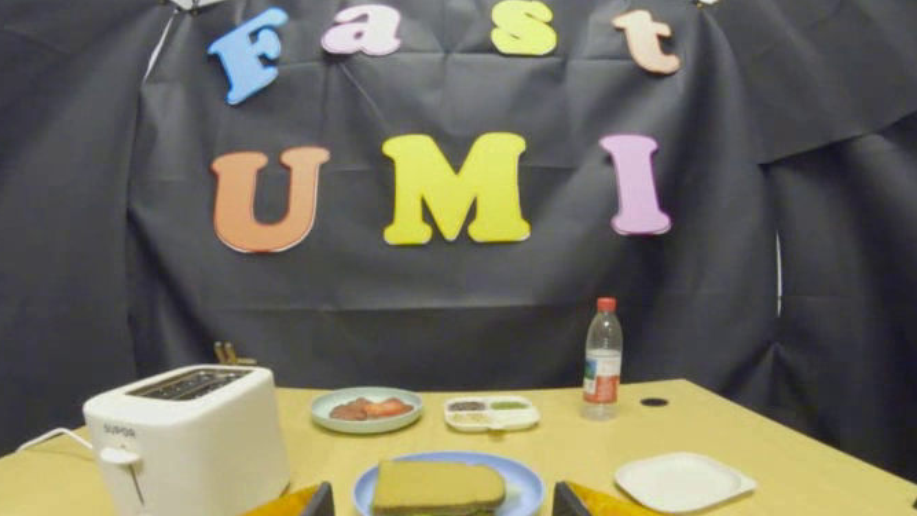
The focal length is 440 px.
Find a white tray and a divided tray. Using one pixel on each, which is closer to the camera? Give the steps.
White tray: pixel (682, 483), depth ≈ 41.1 cm
Divided tray: pixel (491, 413), depth ≈ 73.1 cm
Comparison: 41.1 < 73.1
Closer to the camera: white tray
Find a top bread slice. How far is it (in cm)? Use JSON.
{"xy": [440, 487], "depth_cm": 40.0}
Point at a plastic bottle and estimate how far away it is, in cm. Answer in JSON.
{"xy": [604, 358], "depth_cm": 69.5}
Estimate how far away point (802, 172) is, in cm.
85.5
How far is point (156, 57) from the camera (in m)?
0.904
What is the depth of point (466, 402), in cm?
79.4
